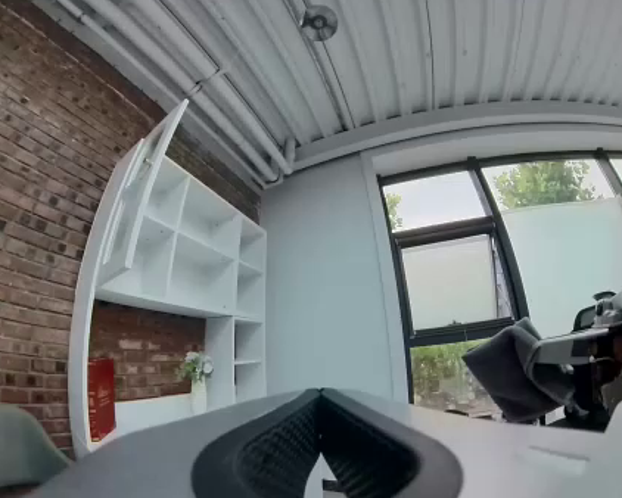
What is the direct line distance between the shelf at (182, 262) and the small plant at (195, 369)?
approx. 57.3 centimetres
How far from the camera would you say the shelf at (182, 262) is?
approx. 114.9 centimetres
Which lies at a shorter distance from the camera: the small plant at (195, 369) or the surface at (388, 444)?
the surface at (388, 444)
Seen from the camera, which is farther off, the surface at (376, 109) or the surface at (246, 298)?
the surface at (376, 109)
